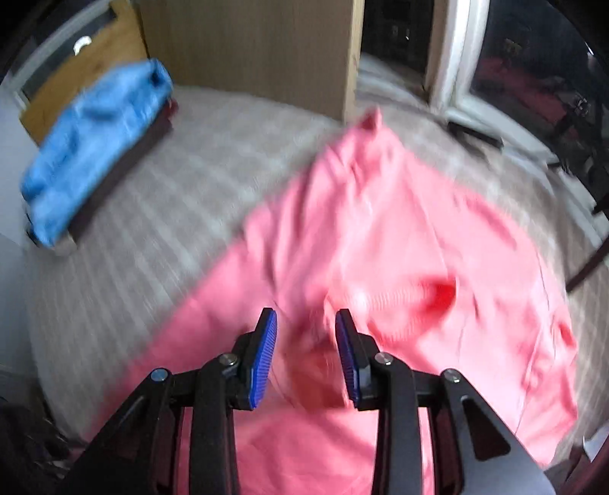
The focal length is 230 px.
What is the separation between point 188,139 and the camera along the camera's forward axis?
0.247 m

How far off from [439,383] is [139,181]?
0.335 m

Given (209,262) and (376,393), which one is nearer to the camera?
(376,393)

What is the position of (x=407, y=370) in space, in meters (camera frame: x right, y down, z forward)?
(0.037, 0.041, 0.068)

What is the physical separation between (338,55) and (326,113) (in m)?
0.072

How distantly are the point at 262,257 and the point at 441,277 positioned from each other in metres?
0.127

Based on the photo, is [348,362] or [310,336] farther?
[310,336]

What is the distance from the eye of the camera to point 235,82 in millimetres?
261

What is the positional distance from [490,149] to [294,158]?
0.755ft

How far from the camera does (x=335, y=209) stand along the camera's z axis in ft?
0.535

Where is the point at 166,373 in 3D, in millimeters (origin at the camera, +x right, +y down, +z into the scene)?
(-49, 43, 66)

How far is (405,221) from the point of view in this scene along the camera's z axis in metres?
0.165

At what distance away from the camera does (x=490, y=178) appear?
0.173m

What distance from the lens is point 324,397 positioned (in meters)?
0.122

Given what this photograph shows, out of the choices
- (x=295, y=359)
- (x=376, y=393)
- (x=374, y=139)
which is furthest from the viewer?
(x=374, y=139)

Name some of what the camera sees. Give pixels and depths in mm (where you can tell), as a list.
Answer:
- shirt (400, 248): 155 mm
- wooden panel (247, 50)

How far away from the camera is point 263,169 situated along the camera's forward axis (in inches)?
8.07

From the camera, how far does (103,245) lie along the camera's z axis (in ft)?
0.677
